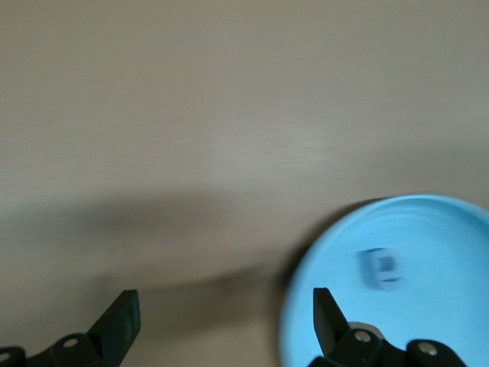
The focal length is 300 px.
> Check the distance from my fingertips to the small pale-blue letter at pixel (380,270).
about 12.9 cm
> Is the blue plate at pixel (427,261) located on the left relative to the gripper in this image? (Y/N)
N
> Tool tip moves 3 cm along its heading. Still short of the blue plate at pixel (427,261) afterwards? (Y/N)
Y
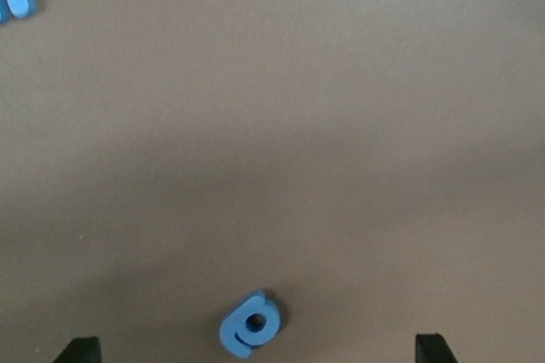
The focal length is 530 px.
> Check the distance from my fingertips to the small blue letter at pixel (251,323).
about 11.5 cm
